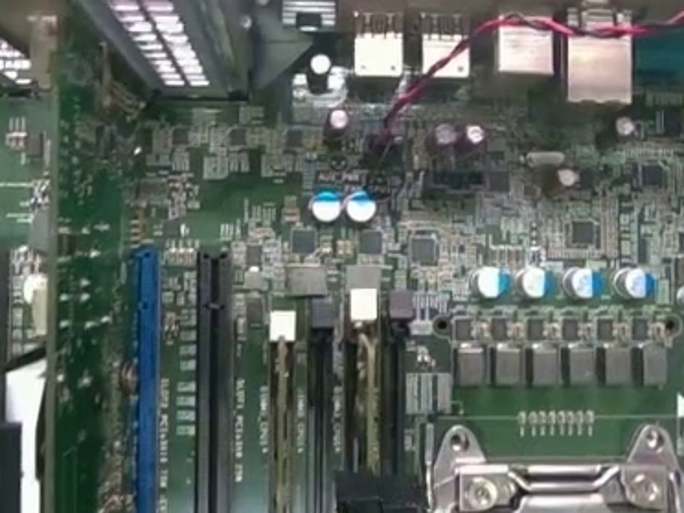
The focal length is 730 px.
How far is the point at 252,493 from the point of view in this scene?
0.663ft

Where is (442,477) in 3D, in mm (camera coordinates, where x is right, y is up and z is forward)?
(28, -61, 205)

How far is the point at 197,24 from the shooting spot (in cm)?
14.0

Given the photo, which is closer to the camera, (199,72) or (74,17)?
(74,17)

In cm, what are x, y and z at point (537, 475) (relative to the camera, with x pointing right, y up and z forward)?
(5.4, -6.0, 20.3)

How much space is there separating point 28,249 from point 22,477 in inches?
3.33

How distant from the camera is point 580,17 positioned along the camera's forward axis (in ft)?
0.593

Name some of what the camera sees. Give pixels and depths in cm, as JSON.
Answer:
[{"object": "processor socket", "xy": [563, 501], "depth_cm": 20.3}, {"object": "motherboard", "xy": [572, 217], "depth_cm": 20.9}, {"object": "white slot latch", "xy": [361, 307], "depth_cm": 18.6}]

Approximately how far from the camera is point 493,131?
0.208 m

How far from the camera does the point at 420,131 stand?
20.5 centimetres

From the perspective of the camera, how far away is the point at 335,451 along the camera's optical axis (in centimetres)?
20.2

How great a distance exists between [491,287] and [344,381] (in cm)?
4.8

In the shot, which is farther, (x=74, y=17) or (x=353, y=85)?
(x=353, y=85)

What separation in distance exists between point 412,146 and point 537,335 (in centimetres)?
6.4

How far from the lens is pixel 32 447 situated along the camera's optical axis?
13.1 centimetres

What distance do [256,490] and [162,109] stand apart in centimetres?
10.9

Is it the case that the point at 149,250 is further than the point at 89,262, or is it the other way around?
the point at 149,250

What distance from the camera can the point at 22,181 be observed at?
0.199 meters
